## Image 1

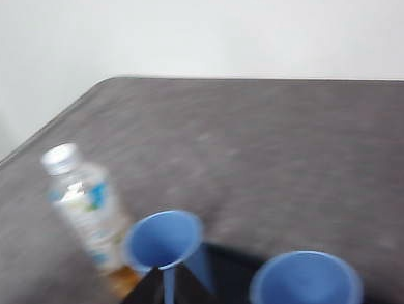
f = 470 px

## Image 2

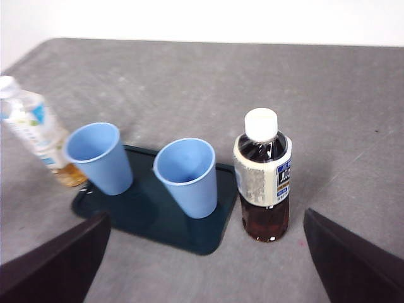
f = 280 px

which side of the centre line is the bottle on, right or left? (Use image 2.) right
